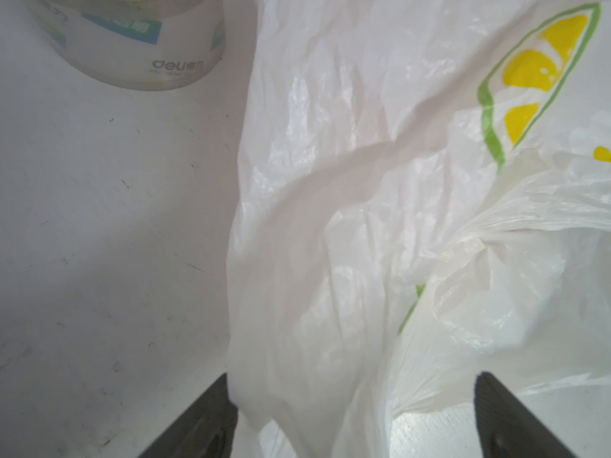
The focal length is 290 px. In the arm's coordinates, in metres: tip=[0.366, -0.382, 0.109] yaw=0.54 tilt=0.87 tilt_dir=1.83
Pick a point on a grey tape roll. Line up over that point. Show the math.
Grey tape roll: pixel (151, 42)
Spot straight below the gripper: (295, 361)
Error right in the image ≈ -0.094 m
Error up in the image ≈ 0.149 m
Image right, in the arm's axes = (cos(yaw), sin(yaw)) = (cos(0.54), sin(0.54)) = (0.858, 0.514)
Image up, in the arm's axes = (-sin(yaw), cos(yaw)) = (-0.514, 0.858)
Move = error right × image right + error up × image up = -0.094 × (0.858, 0.514) + 0.149 × (-0.514, 0.858) = (-0.157, 0.080) m
New position = tip + move = (0.366, -0.382) + (-0.157, 0.080) = (0.209, -0.302) m
Length of the move = √((-0.157)² + 0.080²) = 0.176 m
Lined up before moving (within 0.02 m)? 0.176 ≥ 0.02, so no
